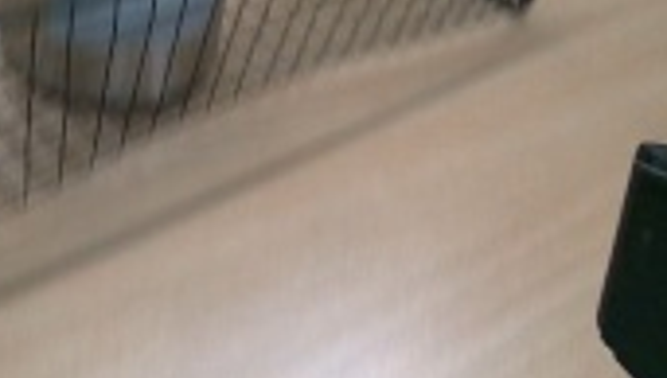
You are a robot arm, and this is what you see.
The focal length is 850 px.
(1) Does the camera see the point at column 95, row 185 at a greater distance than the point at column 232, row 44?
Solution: No.
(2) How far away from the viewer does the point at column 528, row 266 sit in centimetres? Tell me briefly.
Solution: Close to 31.0 centimetres.
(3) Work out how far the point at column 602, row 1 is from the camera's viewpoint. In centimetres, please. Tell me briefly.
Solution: Close to 44.5 centimetres.
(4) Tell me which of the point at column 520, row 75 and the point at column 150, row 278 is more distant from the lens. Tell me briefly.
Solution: Farther: the point at column 520, row 75
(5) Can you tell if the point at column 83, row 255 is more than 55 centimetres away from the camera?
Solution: No.
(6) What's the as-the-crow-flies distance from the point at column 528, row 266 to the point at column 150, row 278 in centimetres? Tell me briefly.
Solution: Around 13.0 centimetres, point to point.
